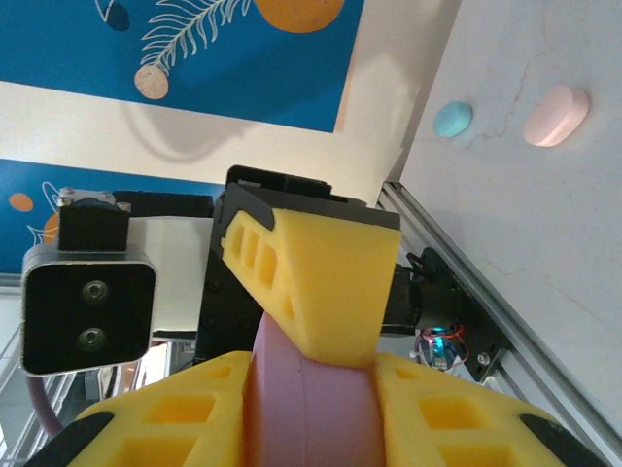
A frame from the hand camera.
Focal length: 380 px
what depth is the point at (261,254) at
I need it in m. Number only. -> 0.097
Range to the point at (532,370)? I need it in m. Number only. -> 0.386
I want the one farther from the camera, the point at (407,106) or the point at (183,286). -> point at (407,106)
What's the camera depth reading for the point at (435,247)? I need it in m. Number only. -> 0.557
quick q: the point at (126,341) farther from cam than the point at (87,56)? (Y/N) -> N
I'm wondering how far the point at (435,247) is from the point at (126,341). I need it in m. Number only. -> 0.490
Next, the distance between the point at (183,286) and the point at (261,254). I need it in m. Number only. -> 0.079
